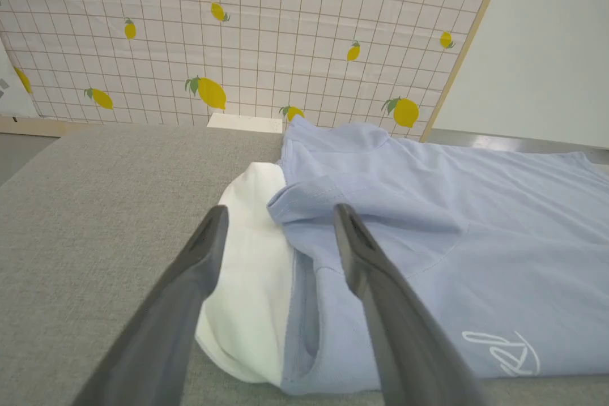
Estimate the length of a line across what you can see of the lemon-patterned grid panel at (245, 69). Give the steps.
Actual size ≈ 124.5 cm
Opposite edges: (22, 69), (452, 69)
Apparent size = 452 - 22 = 430 px
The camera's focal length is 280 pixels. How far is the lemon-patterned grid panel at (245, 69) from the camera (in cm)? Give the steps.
Depth = focal length × actual size / apparent size = 280 × 124.5 / 430 = 81.1 cm
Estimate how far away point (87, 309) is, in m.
0.171
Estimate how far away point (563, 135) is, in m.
1.058
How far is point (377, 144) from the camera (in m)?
0.345
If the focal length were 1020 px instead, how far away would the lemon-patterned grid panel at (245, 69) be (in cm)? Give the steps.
Depth = focal length × actual size / apparent size = 1020 × 124.5 / 430 = 295.3 cm
